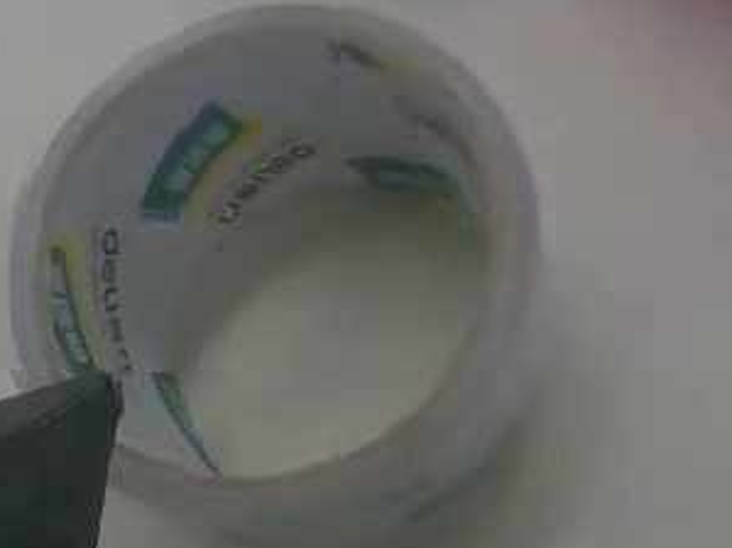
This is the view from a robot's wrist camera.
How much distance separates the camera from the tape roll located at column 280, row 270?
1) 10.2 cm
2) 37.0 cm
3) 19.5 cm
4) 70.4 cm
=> 3
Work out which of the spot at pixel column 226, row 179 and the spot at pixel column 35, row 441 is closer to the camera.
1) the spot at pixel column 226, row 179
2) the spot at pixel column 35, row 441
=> 2
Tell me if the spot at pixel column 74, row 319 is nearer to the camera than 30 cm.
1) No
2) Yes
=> 2
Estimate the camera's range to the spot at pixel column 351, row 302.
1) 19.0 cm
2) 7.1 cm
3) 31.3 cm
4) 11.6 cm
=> 1
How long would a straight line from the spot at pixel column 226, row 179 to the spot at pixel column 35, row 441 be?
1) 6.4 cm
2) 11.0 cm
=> 2
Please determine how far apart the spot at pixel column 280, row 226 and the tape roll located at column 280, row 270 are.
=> 0.9 cm
